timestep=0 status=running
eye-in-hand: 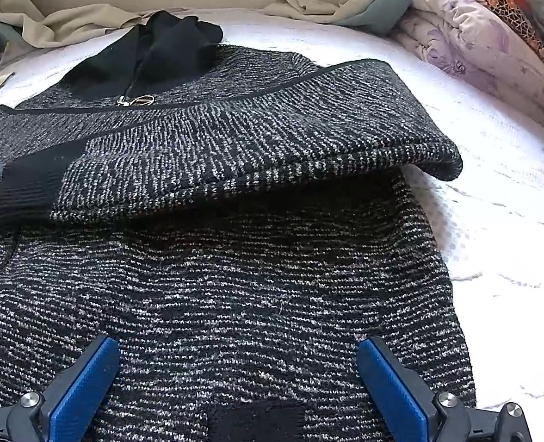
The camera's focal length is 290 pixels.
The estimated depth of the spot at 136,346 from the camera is 0.095m.
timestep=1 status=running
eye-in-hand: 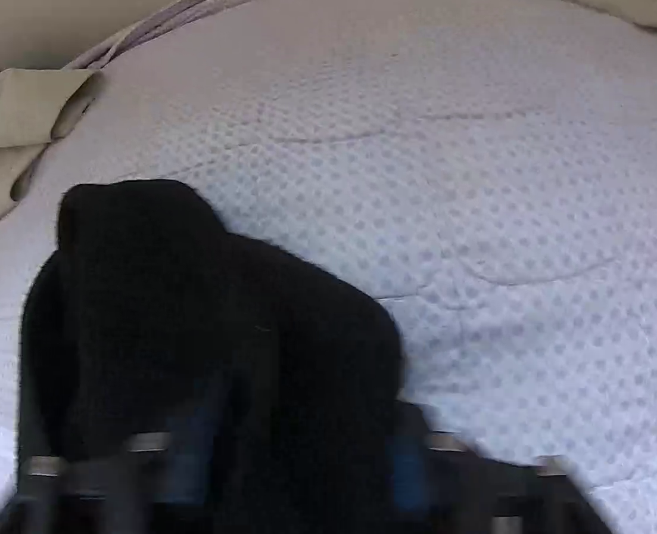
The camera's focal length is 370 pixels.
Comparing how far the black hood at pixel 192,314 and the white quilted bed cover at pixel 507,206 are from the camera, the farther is the white quilted bed cover.
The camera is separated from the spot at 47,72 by 0.260m.
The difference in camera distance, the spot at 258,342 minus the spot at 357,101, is -0.071m.
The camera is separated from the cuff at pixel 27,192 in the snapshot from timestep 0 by 0.135m.
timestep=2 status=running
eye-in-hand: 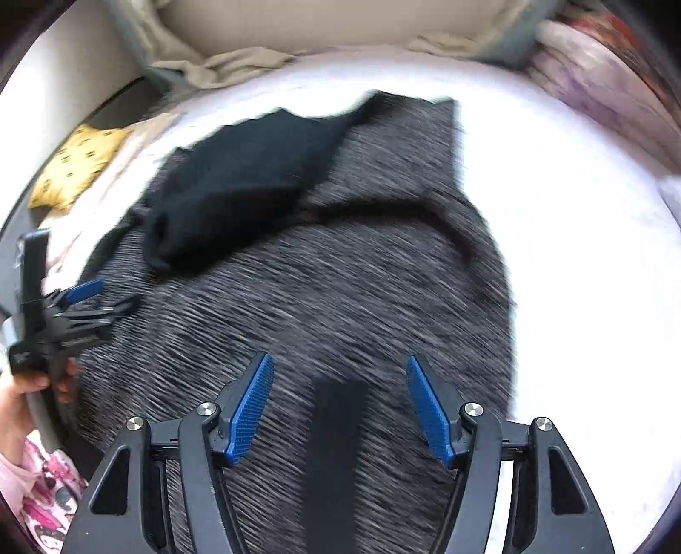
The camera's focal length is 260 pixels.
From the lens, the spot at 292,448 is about 0.117m away.
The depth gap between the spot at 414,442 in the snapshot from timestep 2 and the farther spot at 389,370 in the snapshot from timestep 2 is 0.021m.
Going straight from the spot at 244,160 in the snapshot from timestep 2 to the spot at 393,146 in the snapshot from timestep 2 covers 0.149m.
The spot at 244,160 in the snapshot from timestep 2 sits 0.216m from the camera.
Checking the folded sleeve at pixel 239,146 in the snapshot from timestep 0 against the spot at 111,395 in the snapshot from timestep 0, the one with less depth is the spot at 111,395 in the snapshot from timestep 0.
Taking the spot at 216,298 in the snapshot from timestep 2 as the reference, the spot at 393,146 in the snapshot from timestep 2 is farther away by 0.053m.
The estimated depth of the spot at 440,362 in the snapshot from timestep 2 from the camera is 0.130m.
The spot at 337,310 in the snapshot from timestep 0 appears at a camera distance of 0.113m.
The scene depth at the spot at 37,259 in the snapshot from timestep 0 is 0.118m.
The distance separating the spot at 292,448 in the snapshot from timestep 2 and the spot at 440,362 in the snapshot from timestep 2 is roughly 0.091m.
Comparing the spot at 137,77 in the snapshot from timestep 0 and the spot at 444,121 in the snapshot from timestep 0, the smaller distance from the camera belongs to the spot at 444,121 in the snapshot from timestep 0.
